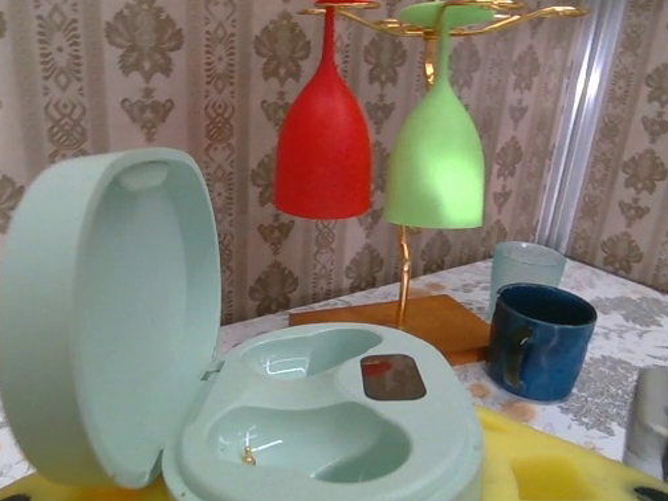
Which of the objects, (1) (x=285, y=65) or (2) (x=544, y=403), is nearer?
(2) (x=544, y=403)

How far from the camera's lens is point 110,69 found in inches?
17.21

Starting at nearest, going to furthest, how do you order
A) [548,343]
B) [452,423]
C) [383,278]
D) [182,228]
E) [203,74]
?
1. [452,423]
2. [182,228]
3. [548,343]
4. [203,74]
5. [383,278]

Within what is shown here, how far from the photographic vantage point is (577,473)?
0.219ft

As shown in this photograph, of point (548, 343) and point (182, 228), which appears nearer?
point (182, 228)

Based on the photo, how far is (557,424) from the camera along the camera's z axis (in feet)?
1.501

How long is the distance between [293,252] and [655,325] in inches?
18.43

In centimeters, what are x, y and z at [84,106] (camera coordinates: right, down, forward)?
(-21.5, -12.4, 43.4)

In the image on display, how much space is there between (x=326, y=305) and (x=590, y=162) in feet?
1.798

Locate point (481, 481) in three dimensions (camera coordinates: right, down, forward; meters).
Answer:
(0.018, 0.028, 0.062)

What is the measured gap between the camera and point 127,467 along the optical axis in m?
0.056

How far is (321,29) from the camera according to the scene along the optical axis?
54.7cm

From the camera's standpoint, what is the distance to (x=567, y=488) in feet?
0.222

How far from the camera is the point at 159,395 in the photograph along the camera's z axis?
0.253 feet

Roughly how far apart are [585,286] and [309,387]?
78.6 cm

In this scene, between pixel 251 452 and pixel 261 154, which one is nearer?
pixel 251 452

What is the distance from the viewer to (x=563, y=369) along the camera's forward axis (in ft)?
1.538

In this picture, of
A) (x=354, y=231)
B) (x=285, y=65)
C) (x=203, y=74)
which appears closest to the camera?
(x=203, y=74)

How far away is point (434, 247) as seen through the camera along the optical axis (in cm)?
77.8

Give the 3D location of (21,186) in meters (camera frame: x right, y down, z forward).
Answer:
(-0.263, -0.054, 0.424)

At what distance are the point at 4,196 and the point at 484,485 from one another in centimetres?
46.7

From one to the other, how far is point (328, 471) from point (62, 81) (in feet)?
1.484

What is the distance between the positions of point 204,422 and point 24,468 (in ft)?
1.245
